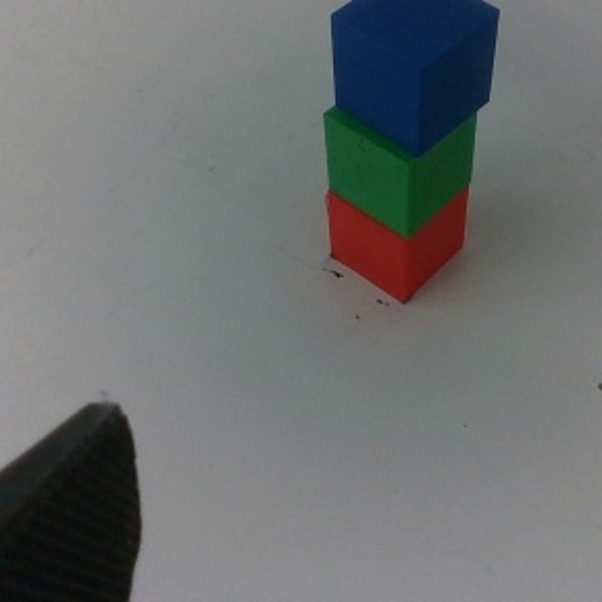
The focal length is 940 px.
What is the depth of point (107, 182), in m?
0.519
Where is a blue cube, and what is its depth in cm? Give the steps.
Position in the image: (417, 28)
Opposite edges: (341, 9), (484, 101)
Size in pixels = sqrt((484 - 341)^2 + (101 - 9)^2) = 170 px
Physical size ≈ 7.4 cm
Depth = focal length * physical size / size in pixels = 940 * 7.4 / 170 = 40.9 cm
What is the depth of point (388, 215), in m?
0.428
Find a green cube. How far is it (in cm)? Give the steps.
Position in the image: (394, 184)
Opposite edges: (328, 170), (470, 179)
Size in pixels = sqrt((470 - 328)^2 + (179 - 170)^2) = 142 px
Physical size ≈ 6.7 cm
Depth = focal length * physical size / size in pixels = 940 * 6.7 / 142 = 44.4 cm
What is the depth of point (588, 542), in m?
0.392
